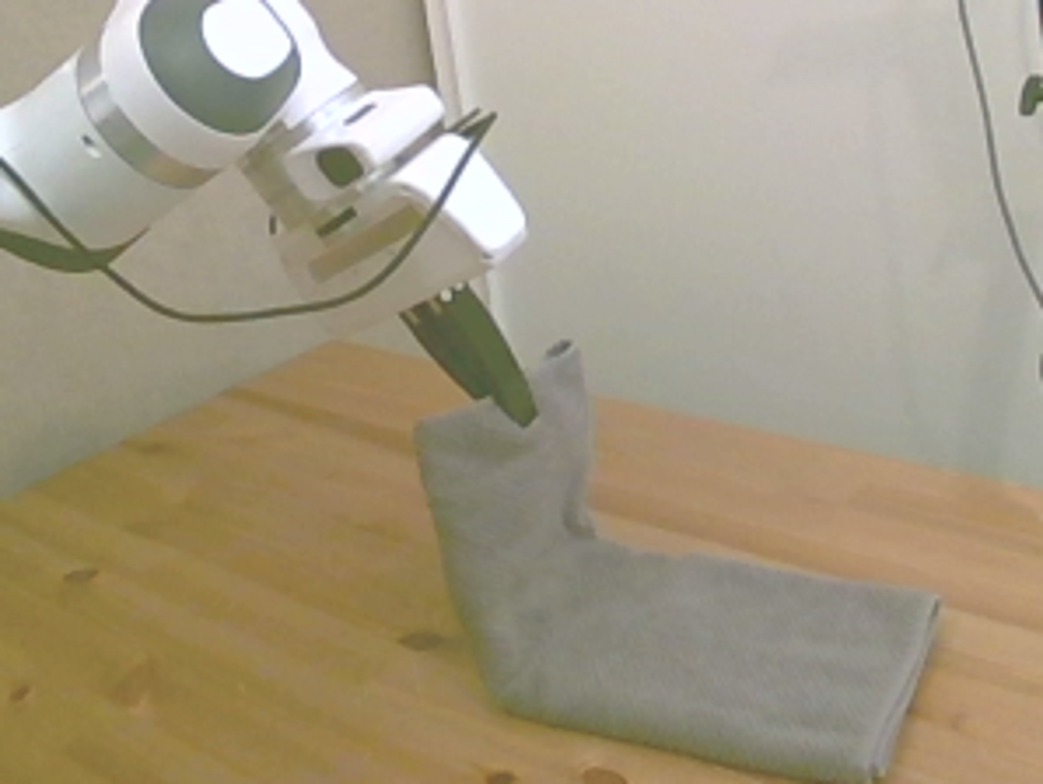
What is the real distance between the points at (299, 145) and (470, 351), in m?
0.16
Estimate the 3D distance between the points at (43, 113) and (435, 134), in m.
0.20
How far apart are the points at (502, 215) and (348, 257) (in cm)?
12.9
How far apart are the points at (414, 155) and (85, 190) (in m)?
0.17
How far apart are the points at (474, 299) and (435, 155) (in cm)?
11.2
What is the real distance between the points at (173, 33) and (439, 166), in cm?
15.5
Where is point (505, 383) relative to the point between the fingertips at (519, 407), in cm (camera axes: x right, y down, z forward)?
-0.8, -1.7, -1.5
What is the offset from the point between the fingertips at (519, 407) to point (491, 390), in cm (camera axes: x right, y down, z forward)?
-1.7, -1.3, -1.3
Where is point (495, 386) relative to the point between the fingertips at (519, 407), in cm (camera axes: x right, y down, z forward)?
-1.4, -1.5, -1.8
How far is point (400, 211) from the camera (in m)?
0.77
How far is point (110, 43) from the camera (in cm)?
68.6
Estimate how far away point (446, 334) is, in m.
0.82
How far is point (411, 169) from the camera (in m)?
0.74
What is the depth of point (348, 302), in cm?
85.6
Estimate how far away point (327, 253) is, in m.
0.84
